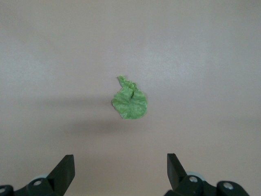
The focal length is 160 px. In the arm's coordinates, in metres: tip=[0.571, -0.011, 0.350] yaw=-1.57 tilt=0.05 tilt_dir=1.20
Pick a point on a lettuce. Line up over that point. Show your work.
Lettuce: pixel (131, 104)
Spot straight below the gripper: (132, 106)
Error right in the picture ≈ -0.004 m
Error up in the picture ≈ 0.007 m
Picture right, in the arm's axes = (cos(yaw), sin(yaw)) = (cos(-1.57), sin(-1.57)) = (0.001, -1.000)
Picture up, in the arm's axes = (-sin(yaw), cos(yaw)) = (1.000, 0.001)
Move = error right * picture right + error up * picture up = -0.004 * (0.001, -1.000) + 0.007 * (1.000, 0.001) = (0.007, 0.004) m
Target = tip + move = (0.571, -0.011) + (0.007, 0.004) = (0.578, -0.007) m
Distance to move = sqrt(0.007^2 + 0.004^2) = 0.008 m
Lined up before the move (within 0.02 m)? 0.008 < 0.02, so yes
